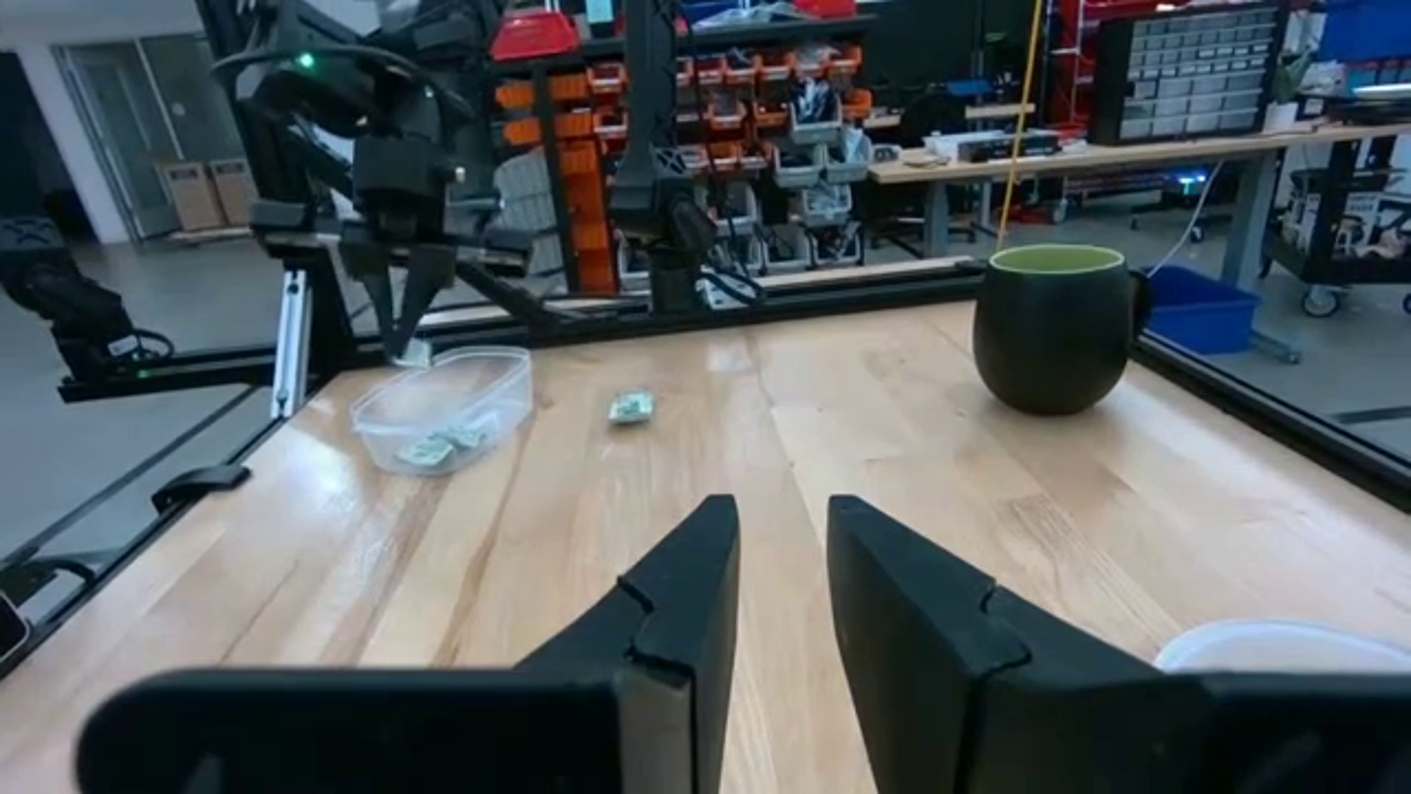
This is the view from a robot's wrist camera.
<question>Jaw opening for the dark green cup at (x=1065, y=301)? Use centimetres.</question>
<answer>10.7 centimetres</answer>
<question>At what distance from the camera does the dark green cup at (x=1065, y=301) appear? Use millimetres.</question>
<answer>456 millimetres</answer>
